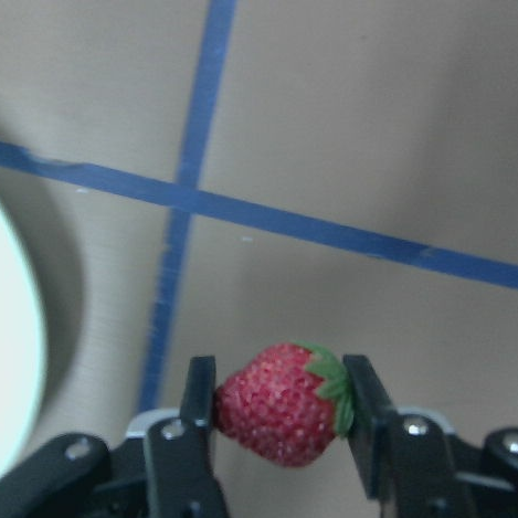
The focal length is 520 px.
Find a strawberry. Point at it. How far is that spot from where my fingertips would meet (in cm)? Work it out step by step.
Where the fingertips would meet: pixel (280, 388), depth: about 15.9 cm
Strawberry: pixel (284, 408), depth: about 13.2 cm
Forward = object depth - fingertip depth = 13.2 - 15.9 = -2.7 cm
Right of the fingertips: about -0.1 cm
Down from the fingertips: about -0.2 cm
Distance = sqrt(forward^2 + right^2 + down^2) = sqrt((-2.7)^2 + (-0.1)^2 + (-0.2)^2) = 2.7 cm
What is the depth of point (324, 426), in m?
0.133
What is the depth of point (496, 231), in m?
0.205
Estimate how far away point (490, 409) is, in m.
0.226
